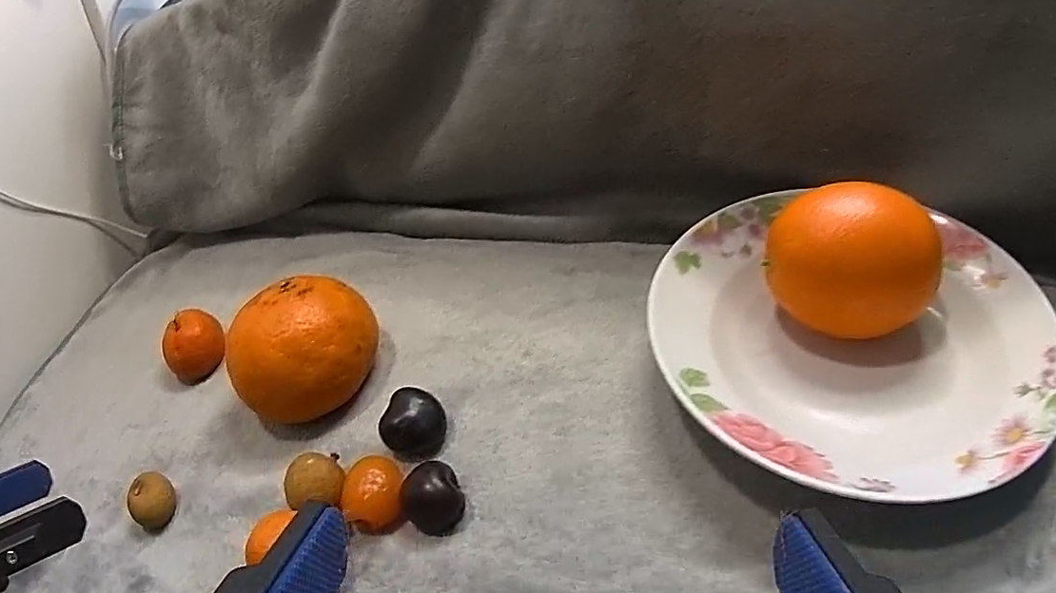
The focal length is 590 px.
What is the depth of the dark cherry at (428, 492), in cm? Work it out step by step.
True size ≈ 2.7 cm
Edges: (419, 465), (444, 534)
Apparent size = √((444 − 419)² + (534 − 465)²) = 73 px
Distance = focal length × true size / apparent size = 590 × 2.7 / 73 = 21.8 cm
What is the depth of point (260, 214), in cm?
37.4
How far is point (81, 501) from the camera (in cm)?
23.5
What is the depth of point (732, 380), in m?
0.216
